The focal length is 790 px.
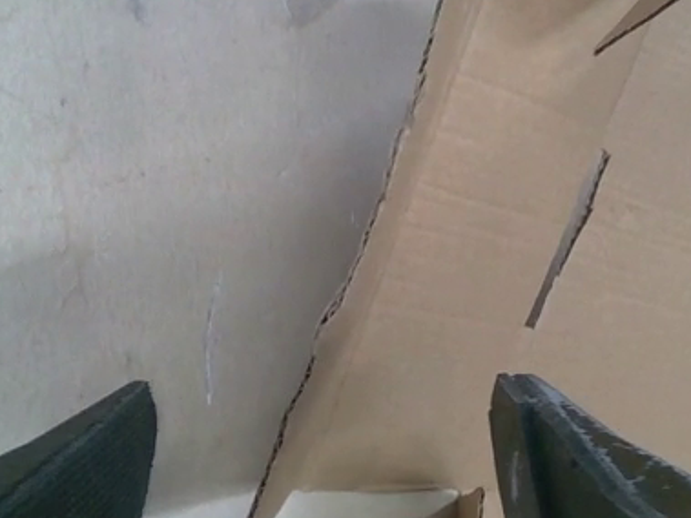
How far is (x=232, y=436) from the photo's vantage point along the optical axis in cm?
21.7

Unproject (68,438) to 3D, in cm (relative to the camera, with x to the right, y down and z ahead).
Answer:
(-3.9, 2.5, 11.2)

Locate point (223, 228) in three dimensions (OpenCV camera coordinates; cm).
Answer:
(-3.5, -0.9, 22.8)

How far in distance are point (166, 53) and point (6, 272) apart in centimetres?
7.9

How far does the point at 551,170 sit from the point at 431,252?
42 millimetres

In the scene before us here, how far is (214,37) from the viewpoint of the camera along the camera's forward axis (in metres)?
0.239

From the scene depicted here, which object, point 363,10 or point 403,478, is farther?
point 363,10

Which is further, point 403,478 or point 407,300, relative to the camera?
point 403,478

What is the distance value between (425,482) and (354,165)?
0.347 ft

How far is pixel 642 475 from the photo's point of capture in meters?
0.099

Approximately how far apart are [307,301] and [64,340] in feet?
0.240

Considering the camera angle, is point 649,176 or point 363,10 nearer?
point 649,176

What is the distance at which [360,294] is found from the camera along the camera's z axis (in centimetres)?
21.5

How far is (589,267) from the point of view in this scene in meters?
0.238

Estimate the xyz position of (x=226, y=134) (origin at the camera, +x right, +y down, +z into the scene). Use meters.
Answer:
(-0.035, -0.037, 0.235)

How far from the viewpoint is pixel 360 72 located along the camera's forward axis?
27.2cm

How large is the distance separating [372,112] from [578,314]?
97 millimetres

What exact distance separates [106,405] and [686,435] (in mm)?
217

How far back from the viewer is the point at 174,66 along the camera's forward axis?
9.01 inches

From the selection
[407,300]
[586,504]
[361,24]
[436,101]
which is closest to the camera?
[586,504]

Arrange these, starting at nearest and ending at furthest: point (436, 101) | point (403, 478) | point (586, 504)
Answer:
point (586, 504)
point (436, 101)
point (403, 478)

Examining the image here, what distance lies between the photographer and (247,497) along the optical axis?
0.217m

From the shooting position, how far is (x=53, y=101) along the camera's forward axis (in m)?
0.206
